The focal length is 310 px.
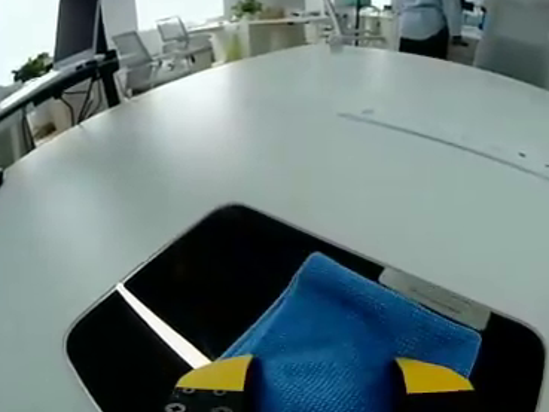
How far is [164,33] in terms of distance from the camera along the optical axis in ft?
10.93

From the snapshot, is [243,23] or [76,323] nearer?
[76,323]

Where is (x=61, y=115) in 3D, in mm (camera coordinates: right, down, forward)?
(-2585, -1104, 3029)

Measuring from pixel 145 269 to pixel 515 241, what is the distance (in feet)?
0.84

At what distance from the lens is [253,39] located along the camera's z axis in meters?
3.55

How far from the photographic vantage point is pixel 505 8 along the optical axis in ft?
2.03

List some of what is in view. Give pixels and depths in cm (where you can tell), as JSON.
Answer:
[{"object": "dark rectangular mirror", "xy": [203, 296]}, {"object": "folded blue cleaning cloth", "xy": [336, 393], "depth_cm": 9.4}]

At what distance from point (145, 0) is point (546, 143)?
16.756 feet

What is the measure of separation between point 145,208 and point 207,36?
14.856 feet

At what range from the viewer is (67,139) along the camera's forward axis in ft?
1.55

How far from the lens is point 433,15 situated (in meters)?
1.56

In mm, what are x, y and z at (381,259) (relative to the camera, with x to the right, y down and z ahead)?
(64, 32, 180)

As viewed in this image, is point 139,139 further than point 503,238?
Yes

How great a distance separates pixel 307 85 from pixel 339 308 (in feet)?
1.50

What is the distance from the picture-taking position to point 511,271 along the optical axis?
155 mm

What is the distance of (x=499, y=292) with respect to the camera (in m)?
0.14

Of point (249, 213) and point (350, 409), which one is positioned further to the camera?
point (249, 213)

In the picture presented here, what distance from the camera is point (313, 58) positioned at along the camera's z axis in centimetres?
73.7
